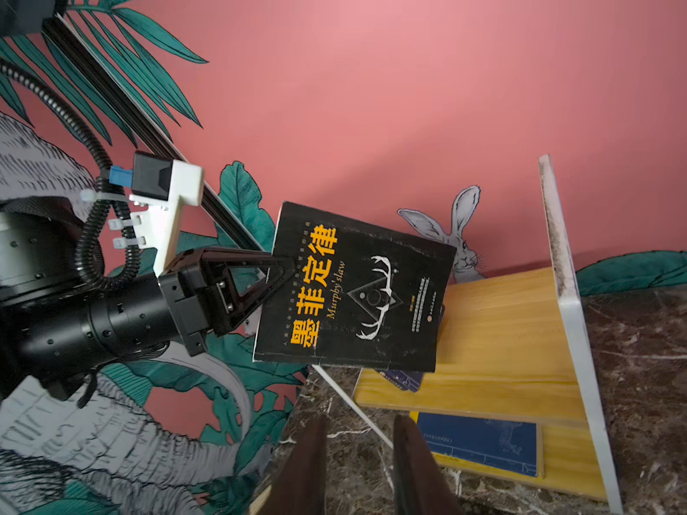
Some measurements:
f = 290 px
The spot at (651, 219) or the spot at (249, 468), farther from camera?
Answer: the spot at (249, 468)
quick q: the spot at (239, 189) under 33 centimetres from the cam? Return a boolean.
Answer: false
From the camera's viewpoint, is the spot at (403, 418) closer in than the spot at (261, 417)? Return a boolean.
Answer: true
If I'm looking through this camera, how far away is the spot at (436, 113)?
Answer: approximately 48.2 centimetres
